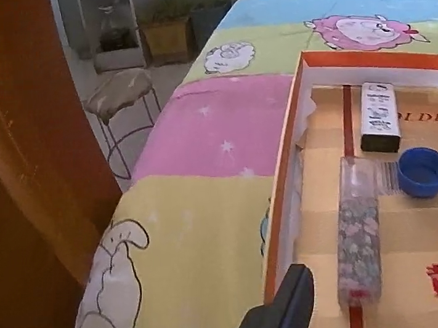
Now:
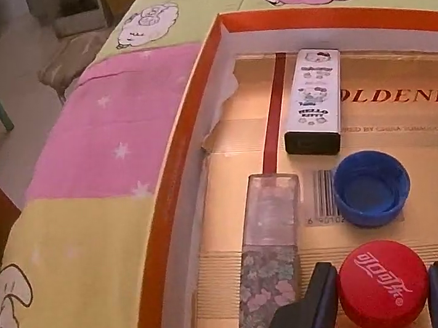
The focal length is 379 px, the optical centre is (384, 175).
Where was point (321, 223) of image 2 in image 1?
[388, 194]
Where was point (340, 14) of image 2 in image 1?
[391, 57]
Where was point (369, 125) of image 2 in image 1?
[417, 135]
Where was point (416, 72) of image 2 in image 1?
out of view
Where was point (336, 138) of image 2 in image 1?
[398, 140]
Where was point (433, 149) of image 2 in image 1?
out of view
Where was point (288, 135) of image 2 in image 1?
[364, 136]
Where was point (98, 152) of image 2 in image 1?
[206, 146]
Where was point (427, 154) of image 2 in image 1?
out of view
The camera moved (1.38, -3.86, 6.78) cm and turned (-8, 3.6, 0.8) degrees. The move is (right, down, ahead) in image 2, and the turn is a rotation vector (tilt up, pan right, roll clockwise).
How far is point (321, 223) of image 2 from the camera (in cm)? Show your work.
Same point in image 1: (388, 194)
Lens distortion: small
Corrected for the turn = (388, 194) rotated by (8, -3.6, -0.8) degrees = (364, 141)
Shift in y = 141 − 223 = -82 px
Pixels from centre = 141 − 175 = -34 px
Depth = (focal length × move down − pixels from centre × move ahead) ÷ shift = (379 × (-3.86) − (-34) × 6.78) ÷ (-82) = (-1462.94 − (-230.52)) ÷ (-82) = -1232.42 ÷ (-82) = 15.0 cm
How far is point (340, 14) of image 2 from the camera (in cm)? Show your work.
Same point in image 1: (391, 57)
Lens distortion: too large to triangulate
Estimated depth ≈ 20.7 cm
